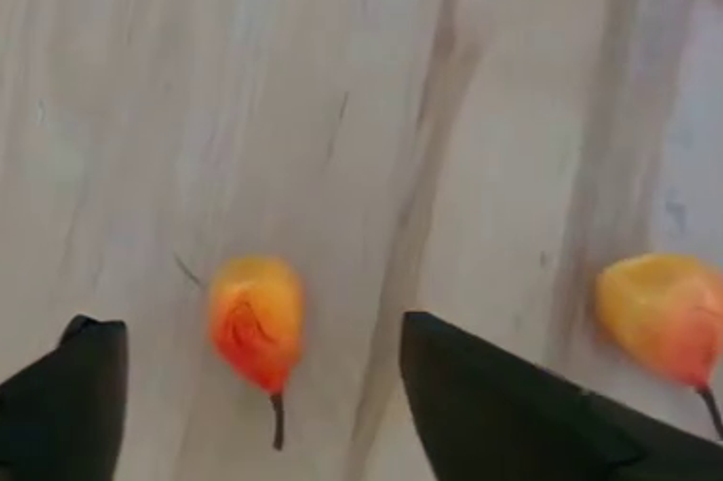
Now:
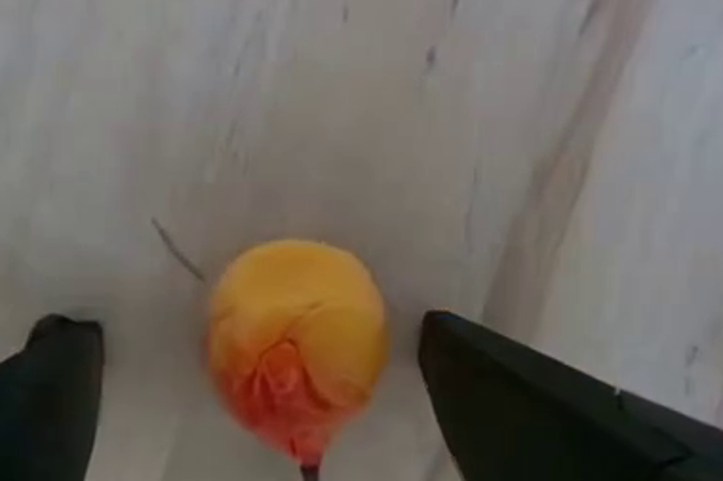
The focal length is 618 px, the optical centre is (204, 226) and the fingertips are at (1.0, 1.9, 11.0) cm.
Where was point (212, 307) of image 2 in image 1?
[208, 297]
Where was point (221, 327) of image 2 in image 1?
[211, 306]
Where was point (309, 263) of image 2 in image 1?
[260, 264]
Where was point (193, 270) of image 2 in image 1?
[197, 282]
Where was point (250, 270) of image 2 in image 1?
[227, 273]
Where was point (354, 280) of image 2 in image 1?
[285, 274]
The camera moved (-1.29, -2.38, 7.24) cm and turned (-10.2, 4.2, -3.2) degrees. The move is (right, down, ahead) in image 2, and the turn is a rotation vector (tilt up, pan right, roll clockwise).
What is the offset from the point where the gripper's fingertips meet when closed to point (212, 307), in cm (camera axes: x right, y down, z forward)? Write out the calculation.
Match in image 1: (208, 297)
Lens distortion: small
Corrected for the turn = (208, 297) rotated by (10.2, -4.2, 3.2) degrees = (162, 186)
Parallax in y = 186 - 307 = -121 px
Pixels from centre = 186 - 226 = -40 px
Depth = (focal length × move down - pixels from centre × move ahead) / parallax = (618 × (-2.38) - (-40) × 7.24) / (-121) = (-1470.84 - (-289.6)) / (-121) = -1181.24 / (-121) = 9.8 cm
Right of the camera = (x - centre x) × depth / focal length = (212 - 204) × 9.8 / 618 = 0.1 cm
Down from the camera = (y - centre y) × depth / focal length = (307 - 226) × 9.8 / 618 = 1.3 cm
From the fingertips = (right, down, depth) - fingertips = (0.1, 1.3, 9.8) - (1.0, 1.9, 11.0) = (-0.9, -0.6, -1.2) cm
Between the fingers? maybe
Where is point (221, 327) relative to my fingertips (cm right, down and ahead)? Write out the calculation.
Match in image 1: (211, 306)
Lens distortion: small
Corrected for the turn = (211, 306) rotated by (10.2, -4.2, 3.2) degrees = (164, 195)
Parallax in y = 195 - 327 = -132 px
Pixels from centre = 195 - 226 = -31 px
Depth = (focal length × move down - pixels from centre × move ahead) / parallax = (618 × (-2.38) - (-31) × 7.24) / (-132) = (-1470.84 - (-224.44)) / (-132) = -1246.4 / (-132) = 9.4 cm
Right of the camera = (x - centre x) × depth / focal length = (221 - 204) × 9.4 / 618 = 0.3 cm
Down from the camera = (y - centre y) × depth / focal length = (327 - 226) × 9.4 / 618 = 1.5 cm
From the fingertips = (right, down, depth) - fingertips = (0.3, 1.5, 9.4) - (1.0, 1.9, 11.0) = (-0.7, -0.4, -1.6) cm
Between the fingers? yes
